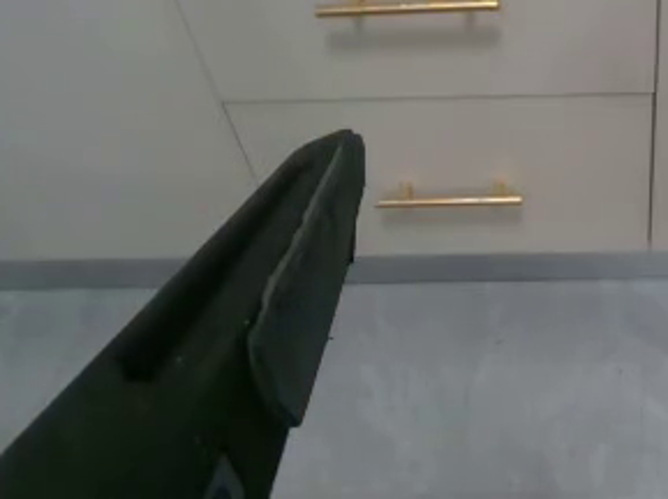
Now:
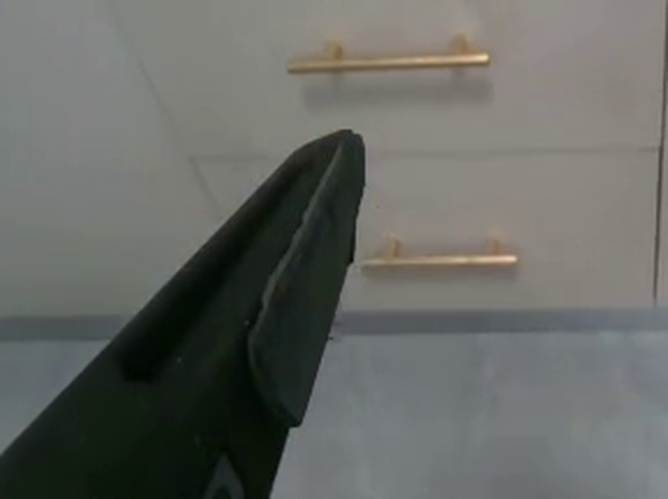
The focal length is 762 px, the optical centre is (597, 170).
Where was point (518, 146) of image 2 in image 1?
[524, 93]
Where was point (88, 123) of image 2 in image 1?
[130, 70]
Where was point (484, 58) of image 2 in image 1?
[493, 4]
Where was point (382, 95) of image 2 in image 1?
[400, 43]
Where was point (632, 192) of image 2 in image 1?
[628, 138]
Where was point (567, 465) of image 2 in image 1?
[568, 397]
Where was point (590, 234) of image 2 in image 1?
[589, 180]
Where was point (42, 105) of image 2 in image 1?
[89, 52]
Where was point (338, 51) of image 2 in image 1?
out of view
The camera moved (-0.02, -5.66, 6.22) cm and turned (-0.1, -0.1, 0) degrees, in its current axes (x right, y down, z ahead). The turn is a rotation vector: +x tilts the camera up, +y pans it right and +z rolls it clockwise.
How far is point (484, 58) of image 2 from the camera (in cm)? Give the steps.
Same point in image 1: (493, 4)
Lens distortion: small
Without the rotation = (493, 4) rotated by (0.1, 0.1, 0) degrees = (494, 3)
Parallax in y = 3 - 58 = -55 px
Pixels from centre = 3 - 170 = -167 px
Depth = (focal length · move down - pixels from centre · move ahead) / parallax = (762 · (-5.66) - (-167) · 6.22) / (-55) = (-4312.92 - (-1038.74)) / (-55) = -3274.18 / (-55) = 59.5 cm
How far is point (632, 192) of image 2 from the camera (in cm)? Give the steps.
Same point in image 1: (628, 138)
Lens distortion: small
Without the rotation = (628, 138) rotated by (0.1, 0.1, 0) degrees = (629, 137)
Parallax in y = 137 - 192 = -55 px
Pixels from centre = 137 - 170 = -33 px
Depth = (focal length · move down - pixels from centre · move ahead) / parallax = (762 · (-5.66) - (-33) · 6.22) / (-55) = (-4312.92 - (-205.26)) / (-55) = -4107.66 / (-55) = 74.7 cm
